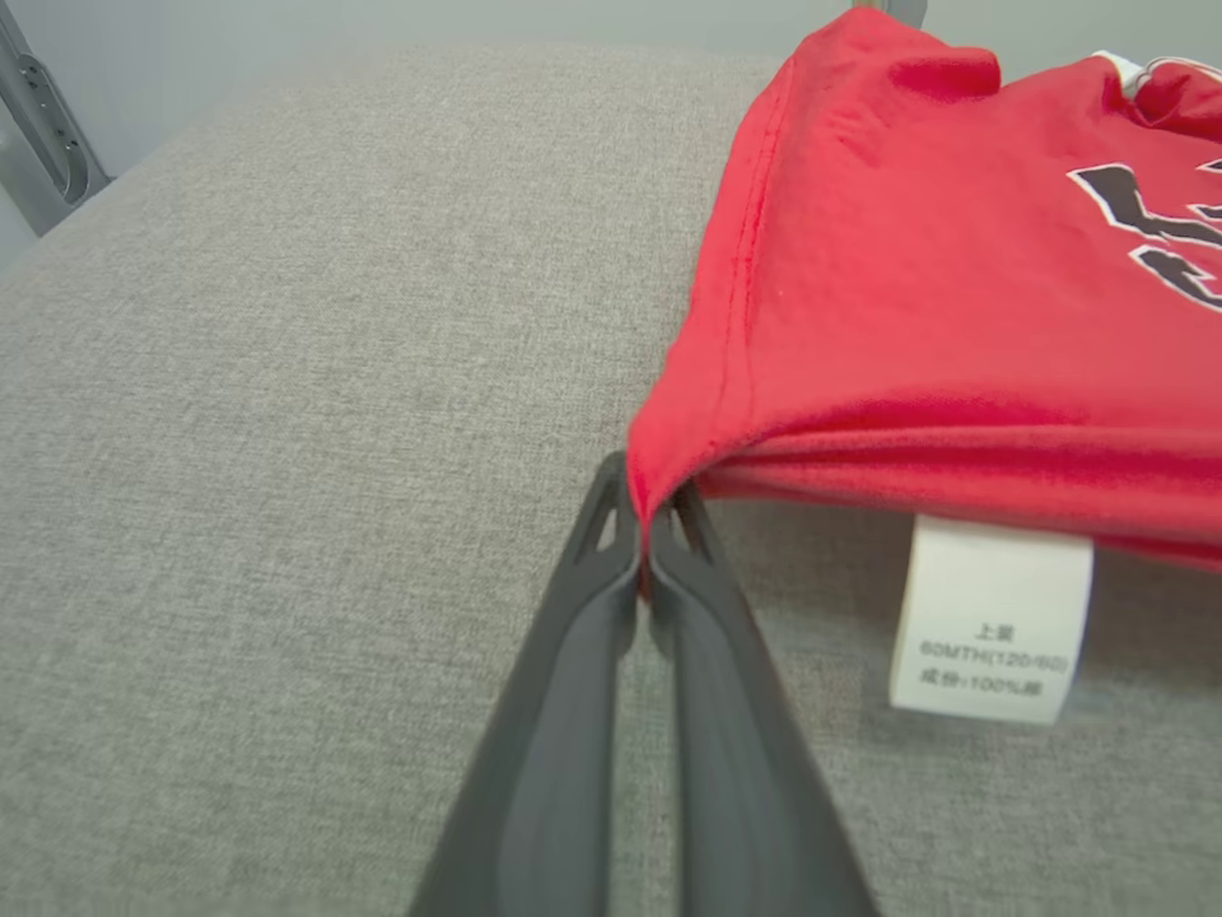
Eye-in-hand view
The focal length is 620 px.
The camera is separated from the label at x=989, y=618 by 3.9 in.
To fit around the label at x=989, y=618, the fingers should spread 1.1 in.
